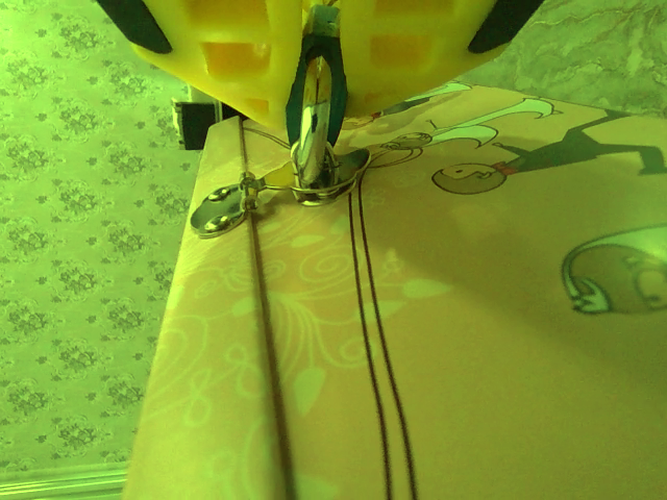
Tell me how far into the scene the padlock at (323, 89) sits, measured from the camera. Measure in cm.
Maybe 7.0cm.
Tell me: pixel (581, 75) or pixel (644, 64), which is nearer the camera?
It looks like pixel (644, 64) is nearer.
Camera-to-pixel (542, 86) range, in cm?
19.2cm, roughly.
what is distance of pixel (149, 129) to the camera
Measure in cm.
It's roughly 60.8cm from the lens.
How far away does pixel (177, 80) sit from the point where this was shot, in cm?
About 61.3cm from the camera.
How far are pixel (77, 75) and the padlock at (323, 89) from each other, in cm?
Around 66.5cm, point to point.
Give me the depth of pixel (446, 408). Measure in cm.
Its depth is about 4.1cm.
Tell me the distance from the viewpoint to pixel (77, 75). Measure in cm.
Somewhere near 58.2cm.
